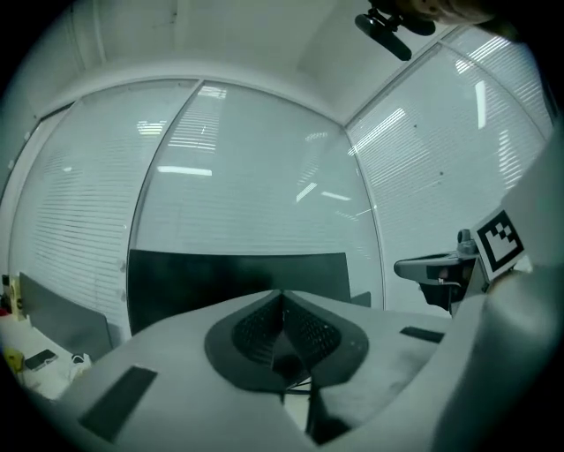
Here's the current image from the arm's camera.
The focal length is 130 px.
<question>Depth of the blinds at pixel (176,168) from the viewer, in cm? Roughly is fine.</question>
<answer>Maybe 40 cm.</answer>
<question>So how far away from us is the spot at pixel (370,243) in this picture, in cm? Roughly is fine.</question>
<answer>Close to 72 cm.</answer>
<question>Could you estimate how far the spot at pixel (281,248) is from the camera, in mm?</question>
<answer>Around 491 mm.</answer>
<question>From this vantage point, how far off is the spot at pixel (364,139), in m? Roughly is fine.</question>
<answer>That's 0.85 m.</answer>
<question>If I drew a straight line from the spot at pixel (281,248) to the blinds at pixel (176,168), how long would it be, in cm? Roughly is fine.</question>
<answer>Estimated: 50 cm.</answer>
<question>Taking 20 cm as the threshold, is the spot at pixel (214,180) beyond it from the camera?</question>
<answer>yep</answer>
